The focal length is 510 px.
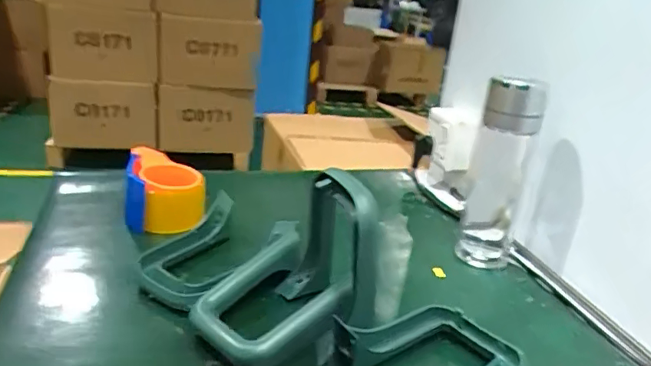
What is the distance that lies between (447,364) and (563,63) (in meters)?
0.82

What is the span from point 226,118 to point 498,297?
2064 millimetres

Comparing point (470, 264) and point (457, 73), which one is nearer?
point (470, 264)

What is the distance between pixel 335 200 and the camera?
1.648ft

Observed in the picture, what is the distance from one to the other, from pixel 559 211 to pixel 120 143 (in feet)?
7.14

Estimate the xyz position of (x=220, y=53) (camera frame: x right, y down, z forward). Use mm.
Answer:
(-541, -668, 2656)

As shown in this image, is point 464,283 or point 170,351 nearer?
point 170,351

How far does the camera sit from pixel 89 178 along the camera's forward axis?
2.529ft

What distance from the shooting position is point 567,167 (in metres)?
0.67

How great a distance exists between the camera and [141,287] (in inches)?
21.68

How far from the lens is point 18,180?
2.17 metres

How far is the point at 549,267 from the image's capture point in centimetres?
69.5

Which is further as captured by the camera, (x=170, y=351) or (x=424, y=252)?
(x=424, y=252)

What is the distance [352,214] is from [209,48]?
2.21 meters

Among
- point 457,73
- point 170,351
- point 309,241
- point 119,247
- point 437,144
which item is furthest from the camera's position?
point 457,73

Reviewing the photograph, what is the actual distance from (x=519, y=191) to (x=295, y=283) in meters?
0.31

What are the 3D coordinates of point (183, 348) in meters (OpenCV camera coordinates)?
(-0.134, 0.157, 0.486)

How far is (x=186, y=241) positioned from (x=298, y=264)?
0.480 ft

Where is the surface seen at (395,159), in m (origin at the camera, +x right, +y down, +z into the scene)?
(0.167, -0.056, 1.220)

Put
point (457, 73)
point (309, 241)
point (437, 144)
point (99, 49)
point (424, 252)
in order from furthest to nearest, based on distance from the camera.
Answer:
point (99, 49) > point (457, 73) > point (437, 144) > point (424, 252) > point (309, 241)

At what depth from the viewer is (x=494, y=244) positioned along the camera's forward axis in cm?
68.7

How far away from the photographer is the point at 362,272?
0.48 metres

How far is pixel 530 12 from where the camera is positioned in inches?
37.66
